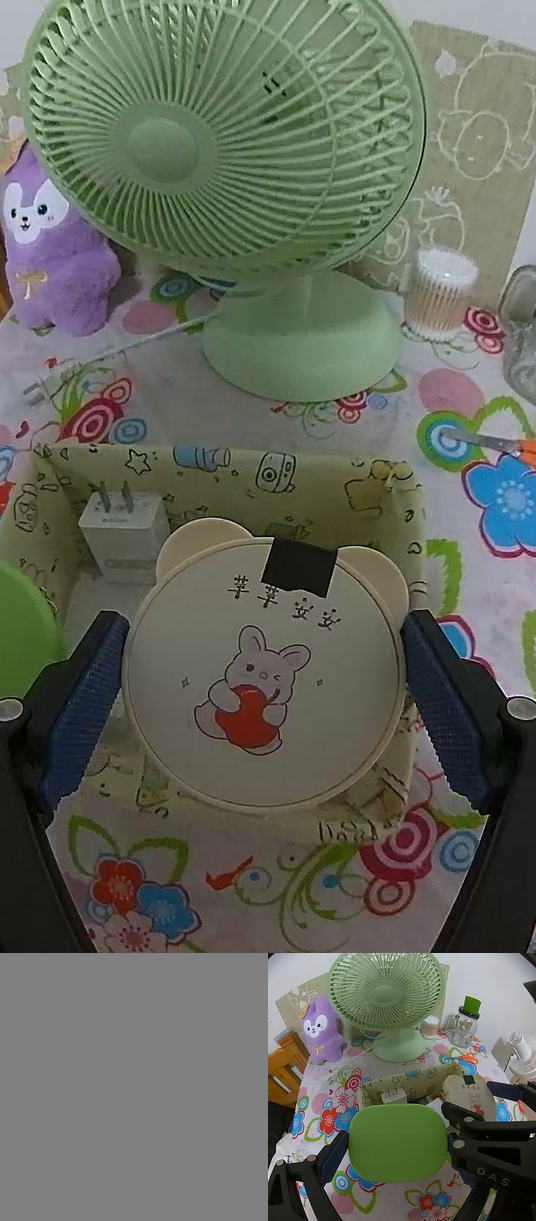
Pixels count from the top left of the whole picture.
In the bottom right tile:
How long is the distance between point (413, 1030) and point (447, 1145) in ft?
1.365

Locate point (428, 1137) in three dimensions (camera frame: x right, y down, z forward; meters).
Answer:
(0.023, 0.044, 0.102)

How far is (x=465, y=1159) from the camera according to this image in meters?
0.058

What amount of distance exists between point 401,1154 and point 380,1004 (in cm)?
21.9

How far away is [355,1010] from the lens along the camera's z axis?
7.47 inches

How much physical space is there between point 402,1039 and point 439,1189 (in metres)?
0.409

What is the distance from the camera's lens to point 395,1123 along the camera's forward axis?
0.349ft

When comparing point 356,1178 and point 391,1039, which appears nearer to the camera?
point 356,1178

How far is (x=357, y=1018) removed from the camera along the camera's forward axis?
0.210 metres

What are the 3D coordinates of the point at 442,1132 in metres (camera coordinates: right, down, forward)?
(0.037, 0.040, 0.104)

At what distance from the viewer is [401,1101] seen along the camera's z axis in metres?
0.209

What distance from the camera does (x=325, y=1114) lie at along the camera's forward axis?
10.73 inches

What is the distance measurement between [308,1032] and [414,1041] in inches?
13.35

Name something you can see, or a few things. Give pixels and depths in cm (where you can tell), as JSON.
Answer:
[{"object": "green rounded case", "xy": [398, 1143], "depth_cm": 9.9}, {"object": "wooden chair", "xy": [268, 1076]}, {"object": "patterned fabric box", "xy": [416, 1076], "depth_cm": 21.7}]

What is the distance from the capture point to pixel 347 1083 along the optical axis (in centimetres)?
32.4

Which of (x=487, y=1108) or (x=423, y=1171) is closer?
(x=423, y=1171)

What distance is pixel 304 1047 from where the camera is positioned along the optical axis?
0.374 meters

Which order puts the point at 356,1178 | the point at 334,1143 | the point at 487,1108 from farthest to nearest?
the point at 356,1178, the point at 487,1108, the point at 334,1143
